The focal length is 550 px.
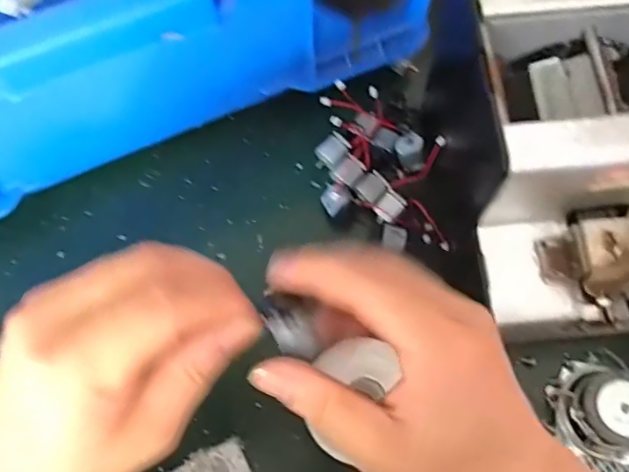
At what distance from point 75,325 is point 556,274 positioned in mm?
233

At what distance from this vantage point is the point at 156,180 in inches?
15.67

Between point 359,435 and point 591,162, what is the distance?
0.160 metres

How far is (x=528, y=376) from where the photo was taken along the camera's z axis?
1.149ft

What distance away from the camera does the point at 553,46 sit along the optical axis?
11.61 inches

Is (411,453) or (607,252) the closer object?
(411,453)

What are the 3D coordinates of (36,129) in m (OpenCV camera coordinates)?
(-0.156, -0.060, 0.316)

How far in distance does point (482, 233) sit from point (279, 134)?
0.590ft

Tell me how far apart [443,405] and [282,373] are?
0.180 ft

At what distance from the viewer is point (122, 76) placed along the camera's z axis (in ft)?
0.985

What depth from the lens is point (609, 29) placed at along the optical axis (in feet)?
0.935

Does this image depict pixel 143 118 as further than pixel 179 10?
Yes

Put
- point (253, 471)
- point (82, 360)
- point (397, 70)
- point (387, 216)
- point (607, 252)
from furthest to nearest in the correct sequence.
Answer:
1. point (397, 70)
2. point (387, 216)
3. point (253, 471)
4. point (607, 252)
5. point (82, 360)

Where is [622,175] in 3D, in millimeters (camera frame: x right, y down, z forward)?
(143, -28, 253)

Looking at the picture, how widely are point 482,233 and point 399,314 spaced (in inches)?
5.30

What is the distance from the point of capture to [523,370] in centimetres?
34.9

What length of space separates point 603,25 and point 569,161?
90mm

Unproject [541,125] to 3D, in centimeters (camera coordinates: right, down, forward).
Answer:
(10.2, -5.0, 24.6)

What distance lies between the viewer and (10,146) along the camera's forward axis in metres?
0.321

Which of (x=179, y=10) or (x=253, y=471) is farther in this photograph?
(x=253, y=471)

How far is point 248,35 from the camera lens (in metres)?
0.326

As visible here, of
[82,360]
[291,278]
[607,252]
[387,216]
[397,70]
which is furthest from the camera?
[397,70]

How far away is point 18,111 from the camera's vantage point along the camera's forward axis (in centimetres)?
29.3
